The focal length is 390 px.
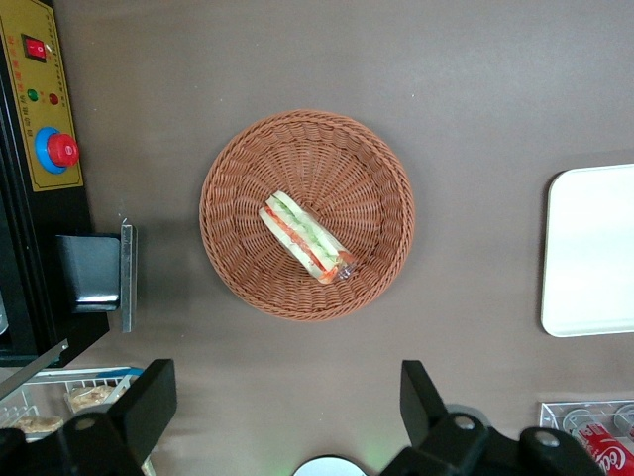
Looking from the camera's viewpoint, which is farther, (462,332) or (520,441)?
(462,332)

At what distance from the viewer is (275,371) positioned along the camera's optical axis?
0.649 meters

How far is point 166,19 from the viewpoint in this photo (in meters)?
0.512

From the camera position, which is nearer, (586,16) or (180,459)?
(586,16)

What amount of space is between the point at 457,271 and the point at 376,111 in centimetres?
26.9

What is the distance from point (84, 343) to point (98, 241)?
0.157m

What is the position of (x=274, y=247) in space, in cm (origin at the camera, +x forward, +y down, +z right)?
(57.7, 0.6, -6.7)

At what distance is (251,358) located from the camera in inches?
25.36

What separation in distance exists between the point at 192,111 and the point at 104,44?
144mm

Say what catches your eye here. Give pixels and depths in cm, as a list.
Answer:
- tray (594,254): 57.9 cm

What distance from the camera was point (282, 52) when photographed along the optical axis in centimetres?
51.8

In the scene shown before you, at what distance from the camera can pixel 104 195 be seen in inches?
22.66

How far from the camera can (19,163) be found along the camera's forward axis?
0.435 meters

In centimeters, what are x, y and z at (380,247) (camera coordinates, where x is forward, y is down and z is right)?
(56.3, 0.6, 8.9)

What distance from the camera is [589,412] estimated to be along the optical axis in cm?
65.2

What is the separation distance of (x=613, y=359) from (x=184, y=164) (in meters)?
0.749

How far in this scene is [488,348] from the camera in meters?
0.628

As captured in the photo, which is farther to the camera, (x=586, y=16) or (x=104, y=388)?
(x=104, y=388)
